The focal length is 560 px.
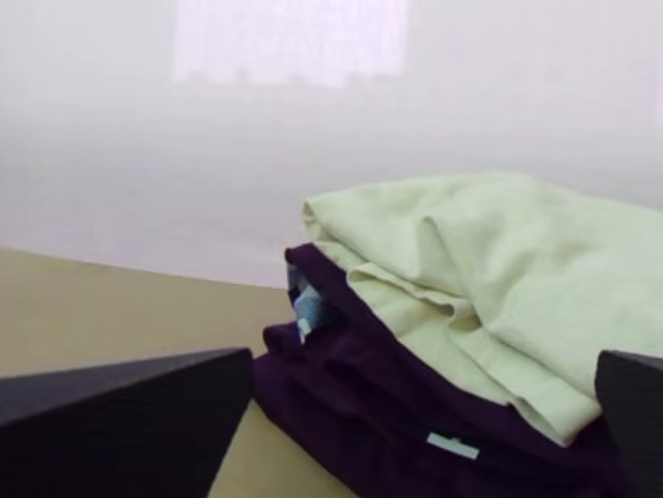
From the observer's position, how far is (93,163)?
0.72 m

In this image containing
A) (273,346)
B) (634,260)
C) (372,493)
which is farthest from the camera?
(273,346)

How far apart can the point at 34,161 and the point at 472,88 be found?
629 millimetres

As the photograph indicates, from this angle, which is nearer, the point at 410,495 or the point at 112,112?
the point at 410,495

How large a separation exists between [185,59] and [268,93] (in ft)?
0.40

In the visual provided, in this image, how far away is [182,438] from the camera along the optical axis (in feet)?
0.27

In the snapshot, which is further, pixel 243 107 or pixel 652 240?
pixel 243 107

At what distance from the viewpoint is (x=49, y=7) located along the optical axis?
68.4cm

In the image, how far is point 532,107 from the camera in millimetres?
605

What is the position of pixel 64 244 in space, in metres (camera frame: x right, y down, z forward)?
(-0.403, -0.003, 0.767)

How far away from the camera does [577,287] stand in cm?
21.6

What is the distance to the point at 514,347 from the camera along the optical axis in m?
0.22

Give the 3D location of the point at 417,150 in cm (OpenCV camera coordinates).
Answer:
(10.0, -11.6, 64.3)

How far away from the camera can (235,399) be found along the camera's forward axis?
101mm

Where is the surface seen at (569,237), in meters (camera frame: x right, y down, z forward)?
(0.122, -0.005, 0.267)

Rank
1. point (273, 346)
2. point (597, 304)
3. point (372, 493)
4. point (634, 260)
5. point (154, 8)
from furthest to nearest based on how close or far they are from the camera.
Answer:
point (154, 8) > point (273, 346) > point (372, 493) > point (634, 260) > point (597, 304)

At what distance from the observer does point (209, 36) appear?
0.65 meters

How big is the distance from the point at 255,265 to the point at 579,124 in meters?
0.44

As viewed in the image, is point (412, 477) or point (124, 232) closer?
point (412, 477)

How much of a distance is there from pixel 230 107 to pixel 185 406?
629mm

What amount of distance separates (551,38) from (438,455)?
526 mm

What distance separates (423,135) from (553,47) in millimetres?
187

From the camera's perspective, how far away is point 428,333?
257 millimetres
